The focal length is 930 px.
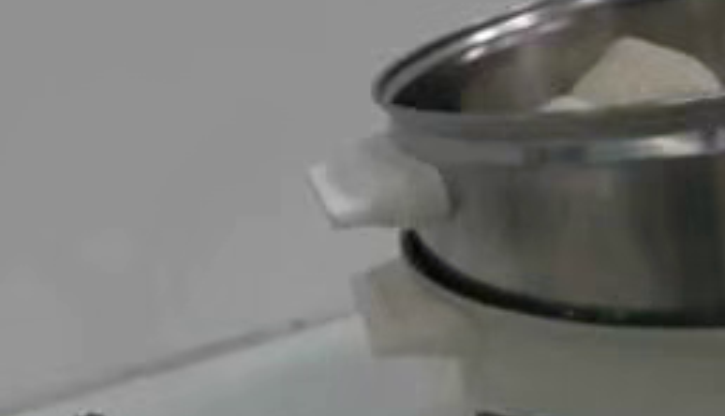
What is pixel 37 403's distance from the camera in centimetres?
70.0

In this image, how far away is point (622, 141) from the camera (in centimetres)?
28.4

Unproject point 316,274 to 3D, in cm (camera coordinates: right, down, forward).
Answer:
(-3.9, 5.1, 72.1)

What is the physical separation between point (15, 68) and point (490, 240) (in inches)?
17.02

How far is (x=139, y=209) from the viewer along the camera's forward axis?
0.68 metres

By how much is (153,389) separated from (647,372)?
0.45 meters

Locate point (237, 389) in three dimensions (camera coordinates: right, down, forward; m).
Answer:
(-0.090, 0.128, 0.649)

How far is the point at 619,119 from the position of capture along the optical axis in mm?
283

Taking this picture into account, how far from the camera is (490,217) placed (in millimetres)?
329

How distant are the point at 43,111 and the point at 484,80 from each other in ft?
1.11

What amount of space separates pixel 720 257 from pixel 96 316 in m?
0.52

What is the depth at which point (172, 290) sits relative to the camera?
2.298 feet

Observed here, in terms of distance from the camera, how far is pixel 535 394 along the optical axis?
34.9 cm

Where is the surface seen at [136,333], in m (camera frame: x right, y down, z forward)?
(-0.177, 0.097, 0.703)

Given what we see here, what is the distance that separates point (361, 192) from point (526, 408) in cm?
10.2

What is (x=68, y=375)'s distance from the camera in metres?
0.70

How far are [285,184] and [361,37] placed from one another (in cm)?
12.1

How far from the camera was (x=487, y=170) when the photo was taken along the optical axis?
0.32m
